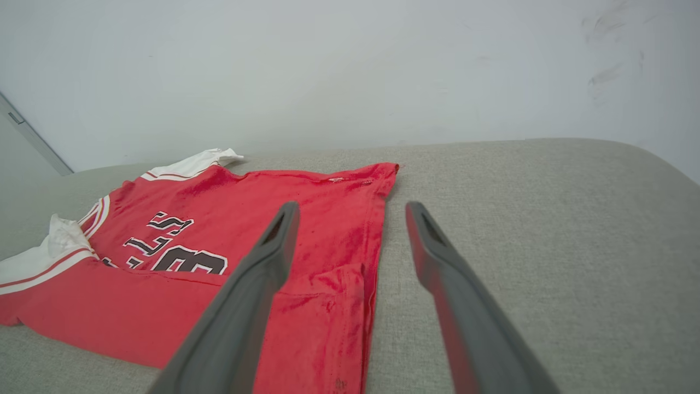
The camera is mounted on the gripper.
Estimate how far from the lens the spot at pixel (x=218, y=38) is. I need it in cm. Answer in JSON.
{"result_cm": 49.8}
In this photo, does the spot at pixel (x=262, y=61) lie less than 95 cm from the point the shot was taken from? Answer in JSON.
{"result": true}
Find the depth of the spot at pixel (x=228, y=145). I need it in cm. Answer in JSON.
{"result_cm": 65.5}
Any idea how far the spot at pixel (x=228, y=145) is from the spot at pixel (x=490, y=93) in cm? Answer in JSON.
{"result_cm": 58.7}
